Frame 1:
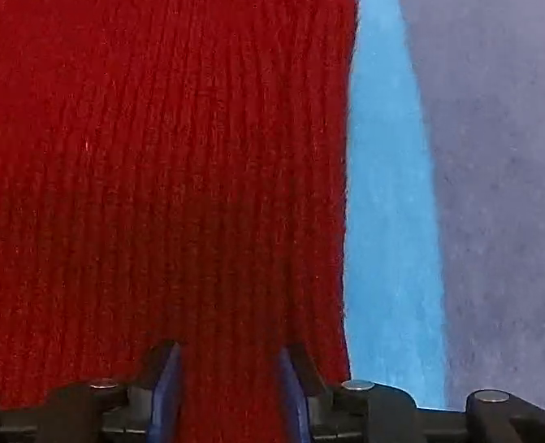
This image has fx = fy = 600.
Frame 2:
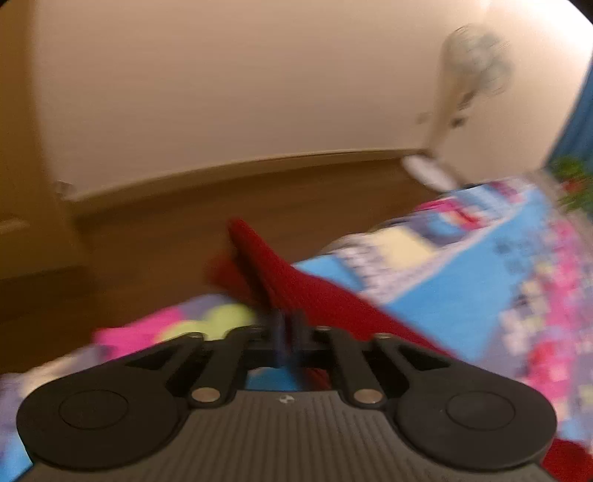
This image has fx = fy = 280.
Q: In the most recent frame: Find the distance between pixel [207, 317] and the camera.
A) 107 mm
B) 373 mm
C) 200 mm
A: C
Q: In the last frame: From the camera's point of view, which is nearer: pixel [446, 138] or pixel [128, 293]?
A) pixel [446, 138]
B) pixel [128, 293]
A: B
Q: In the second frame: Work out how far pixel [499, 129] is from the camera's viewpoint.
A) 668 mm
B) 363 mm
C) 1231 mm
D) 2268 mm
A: C
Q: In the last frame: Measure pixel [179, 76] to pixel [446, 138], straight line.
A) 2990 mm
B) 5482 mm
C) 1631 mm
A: C
